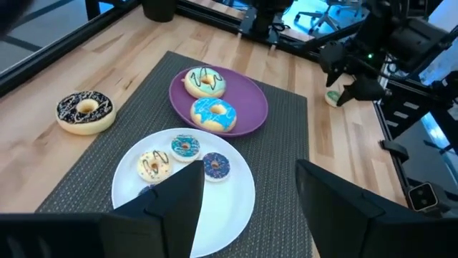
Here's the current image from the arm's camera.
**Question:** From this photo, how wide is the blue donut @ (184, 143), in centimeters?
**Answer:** 4.4

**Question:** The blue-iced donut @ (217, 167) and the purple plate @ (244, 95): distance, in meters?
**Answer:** 0.208

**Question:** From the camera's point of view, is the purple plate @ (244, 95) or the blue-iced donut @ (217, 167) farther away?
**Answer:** purple plate

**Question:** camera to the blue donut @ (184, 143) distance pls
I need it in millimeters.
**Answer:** 372

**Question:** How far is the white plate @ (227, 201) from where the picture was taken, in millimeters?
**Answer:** 341

